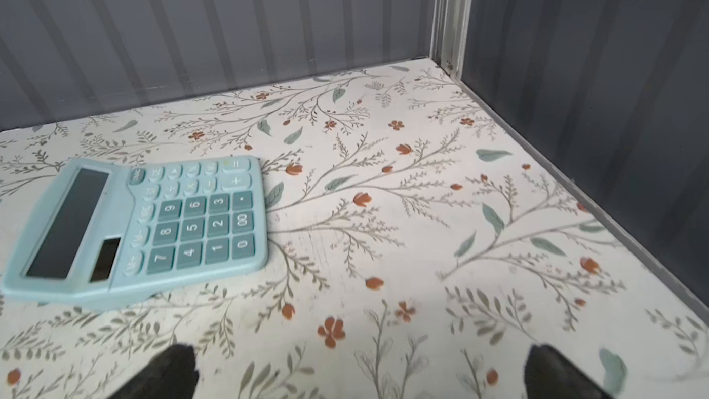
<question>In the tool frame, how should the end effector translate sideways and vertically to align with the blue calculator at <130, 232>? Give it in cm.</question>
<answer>Go 15.7 cm left and 5.6 cm down.</answer>
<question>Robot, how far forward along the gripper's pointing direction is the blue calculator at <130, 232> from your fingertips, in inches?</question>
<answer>5.2 in more.</answer>
